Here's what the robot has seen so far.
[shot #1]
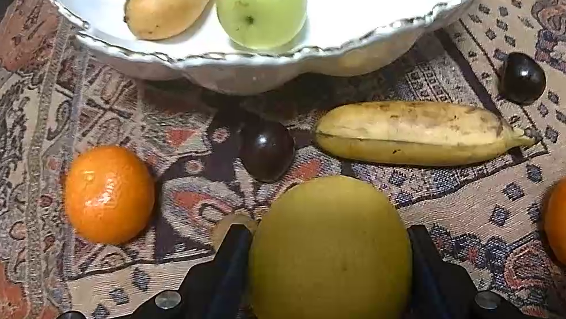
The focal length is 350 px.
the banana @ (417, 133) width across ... 2.9 cm
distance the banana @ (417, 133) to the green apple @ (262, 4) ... 9.6 cm
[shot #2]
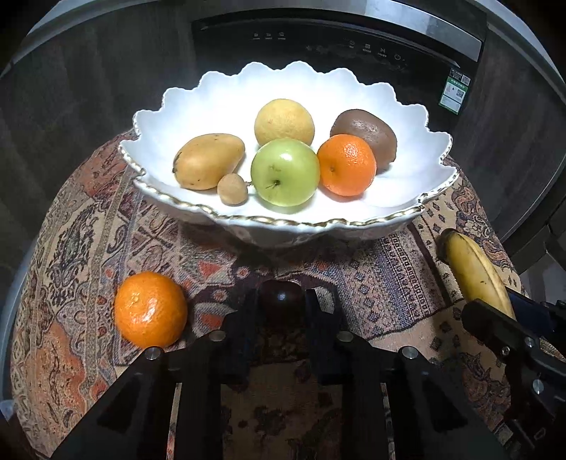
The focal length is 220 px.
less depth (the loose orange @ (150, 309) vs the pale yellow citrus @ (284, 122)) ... the loose orange
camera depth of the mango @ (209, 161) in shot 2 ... 14.3 cm
